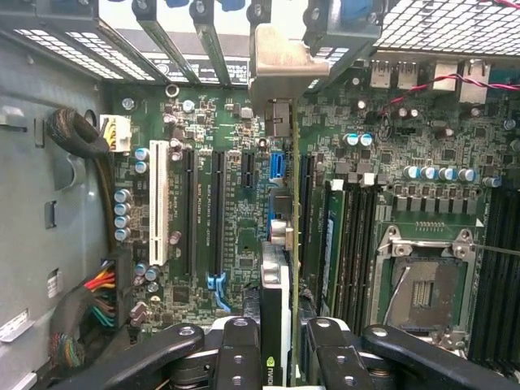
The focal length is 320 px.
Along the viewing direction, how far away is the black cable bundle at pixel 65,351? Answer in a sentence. From where the picture was taken, the black cable bundle at pixel 65,351 is about 0.17 meters away.
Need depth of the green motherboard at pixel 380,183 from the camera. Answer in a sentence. Along the camera's viewing axis, the green motherboard at pixel 380,183 is 0.21 meters out.
